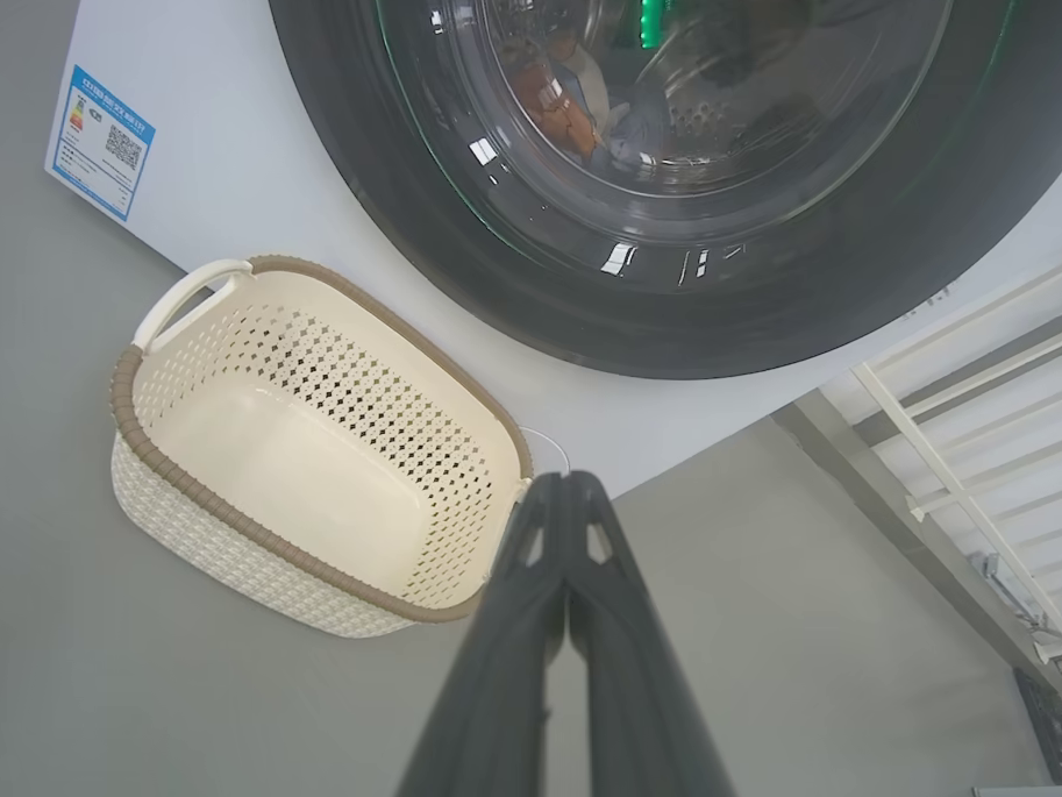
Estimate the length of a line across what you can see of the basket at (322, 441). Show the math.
Actual size ≈ 23.6 cm
Edge pixels: (232, 586), (399, 319)
Size in pixels = √((399 − 232)² + (586 − 319)²) = 315 px
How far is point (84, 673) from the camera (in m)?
0.337
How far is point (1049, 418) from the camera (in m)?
1.402
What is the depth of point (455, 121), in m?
0.364
